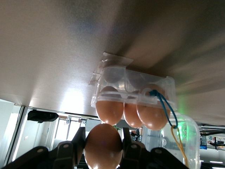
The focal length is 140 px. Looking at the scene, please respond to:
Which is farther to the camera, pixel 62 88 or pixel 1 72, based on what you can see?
pixel 62 88

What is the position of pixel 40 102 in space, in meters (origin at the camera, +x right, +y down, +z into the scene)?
(-0.356, 0.085, 0.665)

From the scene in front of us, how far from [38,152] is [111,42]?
0.338 ft

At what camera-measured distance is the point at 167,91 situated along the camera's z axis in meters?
0.156

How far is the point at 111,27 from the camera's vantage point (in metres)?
0.091

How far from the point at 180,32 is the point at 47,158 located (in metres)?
0.134

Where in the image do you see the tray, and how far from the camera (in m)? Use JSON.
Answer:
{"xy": [102, 74], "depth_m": 0.159}

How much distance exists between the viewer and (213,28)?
0.264 feet

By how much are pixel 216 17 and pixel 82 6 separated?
0.075 m

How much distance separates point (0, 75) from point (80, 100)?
0.221 m

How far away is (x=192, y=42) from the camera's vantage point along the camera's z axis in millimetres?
96

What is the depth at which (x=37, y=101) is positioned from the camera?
66.6 centimetres

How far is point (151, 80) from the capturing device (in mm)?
154

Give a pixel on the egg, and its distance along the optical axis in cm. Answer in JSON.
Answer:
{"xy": [102, 146], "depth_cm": 13.2}

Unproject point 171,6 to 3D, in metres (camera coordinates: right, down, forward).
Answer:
(0.030, -0.041, 0.070)

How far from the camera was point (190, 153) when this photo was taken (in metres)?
0.153

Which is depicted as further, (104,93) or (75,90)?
(75,90)

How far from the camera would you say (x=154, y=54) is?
0.116 metres

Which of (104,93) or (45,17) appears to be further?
(104,93)
